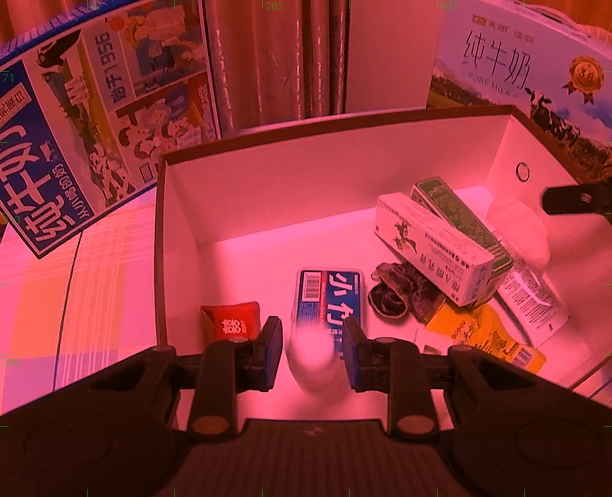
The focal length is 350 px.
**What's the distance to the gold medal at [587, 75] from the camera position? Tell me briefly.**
The depth is 27.1 centimeters.

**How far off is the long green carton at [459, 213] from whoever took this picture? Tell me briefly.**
Maybe 28.3 centimeters.

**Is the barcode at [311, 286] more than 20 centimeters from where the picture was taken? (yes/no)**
yes

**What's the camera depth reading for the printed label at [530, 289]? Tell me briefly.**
Close to 27.9 centimeters.

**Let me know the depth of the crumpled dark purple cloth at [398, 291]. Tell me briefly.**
About 26.2 centimeters.

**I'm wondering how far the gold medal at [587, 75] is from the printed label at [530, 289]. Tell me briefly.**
26.7 centimeters

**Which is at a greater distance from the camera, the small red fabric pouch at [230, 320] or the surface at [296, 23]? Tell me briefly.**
The surface at [296, 23] is more distant.

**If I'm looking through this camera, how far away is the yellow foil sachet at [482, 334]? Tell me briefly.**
About 25.7 centimeters.

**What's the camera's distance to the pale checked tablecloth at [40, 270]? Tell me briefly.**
The pale checked tablecloth at [40, 270] sits about 32.1 centimeters away.

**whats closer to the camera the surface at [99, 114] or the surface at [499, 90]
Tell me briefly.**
the surface at [99, 114]

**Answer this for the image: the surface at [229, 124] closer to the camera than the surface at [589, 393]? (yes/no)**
no

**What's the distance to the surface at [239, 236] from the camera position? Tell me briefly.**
The camera is 34.6 centimeters from the surface at [239, 236].

